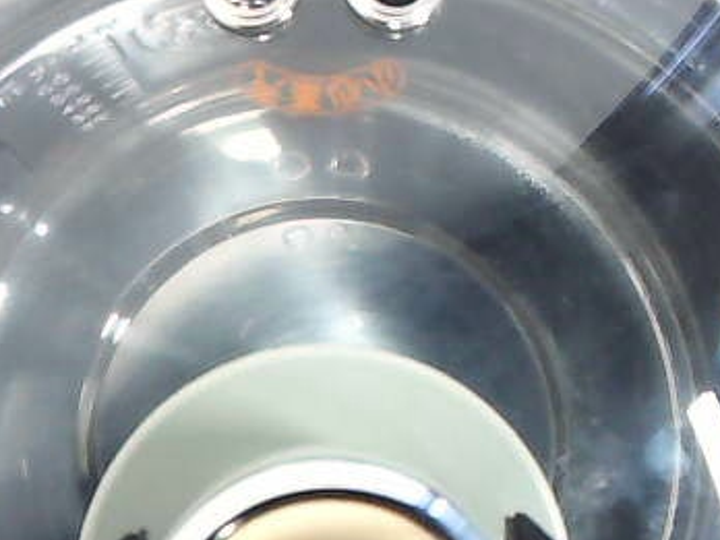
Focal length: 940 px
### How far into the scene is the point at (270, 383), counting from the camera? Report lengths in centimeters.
It's about 14.0 cm away.

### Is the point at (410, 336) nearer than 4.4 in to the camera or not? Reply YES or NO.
NO.

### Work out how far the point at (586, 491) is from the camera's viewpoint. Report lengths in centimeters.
It's 26.4 cm away.

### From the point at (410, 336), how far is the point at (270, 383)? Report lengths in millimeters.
Roughly 138 mm.

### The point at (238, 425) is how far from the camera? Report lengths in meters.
I'd say 0.134 m.

